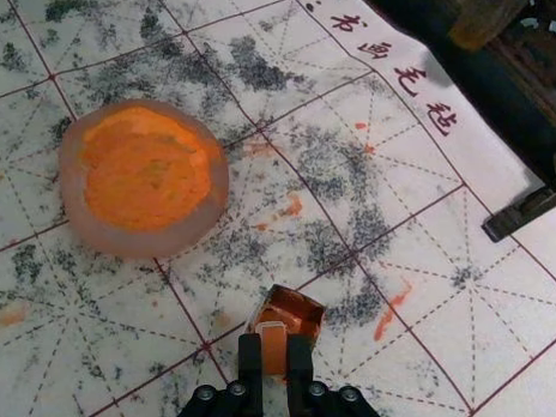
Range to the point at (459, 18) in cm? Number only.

28.3

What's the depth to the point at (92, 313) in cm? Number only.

23.6

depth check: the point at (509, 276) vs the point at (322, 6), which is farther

point at (322, 6)

